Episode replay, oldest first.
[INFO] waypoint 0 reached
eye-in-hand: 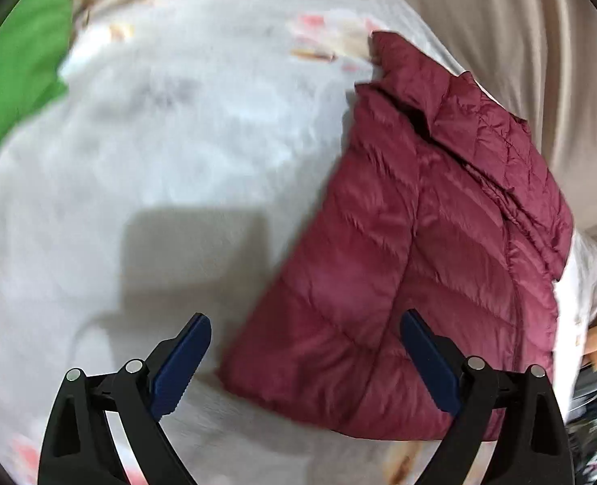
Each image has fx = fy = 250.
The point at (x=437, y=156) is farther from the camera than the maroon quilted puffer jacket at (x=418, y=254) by 2.2 in.
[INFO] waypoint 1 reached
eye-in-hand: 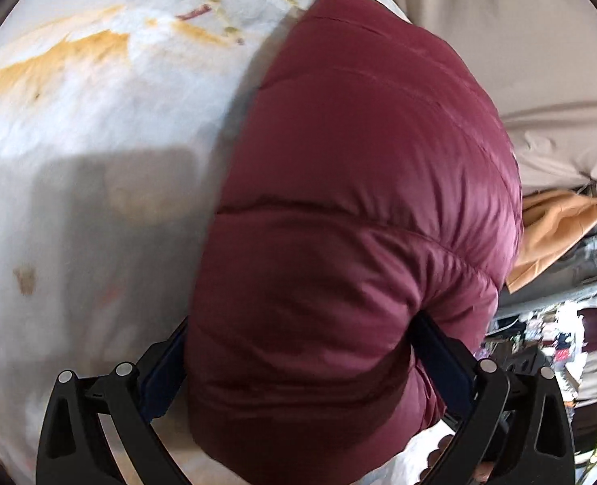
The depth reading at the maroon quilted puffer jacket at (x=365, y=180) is 2.8 in.
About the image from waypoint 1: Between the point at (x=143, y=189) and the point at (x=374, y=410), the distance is 5.1 in.
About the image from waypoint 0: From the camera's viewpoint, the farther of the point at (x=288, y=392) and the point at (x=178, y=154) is the point at (x=178, y=154).
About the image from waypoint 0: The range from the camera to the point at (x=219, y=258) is 5.4 in.
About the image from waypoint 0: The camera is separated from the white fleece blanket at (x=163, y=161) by 5.6 in.
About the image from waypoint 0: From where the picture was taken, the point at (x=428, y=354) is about 3.0 in away.
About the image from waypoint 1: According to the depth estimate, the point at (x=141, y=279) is 3.5 in from the camera.
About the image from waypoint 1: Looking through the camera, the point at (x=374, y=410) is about 3.0 in away.
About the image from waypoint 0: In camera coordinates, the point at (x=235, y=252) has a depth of 5.5 in.
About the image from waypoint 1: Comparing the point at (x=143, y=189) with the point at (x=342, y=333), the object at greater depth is the point at (x=143, y=189).
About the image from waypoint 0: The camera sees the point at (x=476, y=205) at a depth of 9.0 in.
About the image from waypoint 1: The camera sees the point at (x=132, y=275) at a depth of 3.4 in.
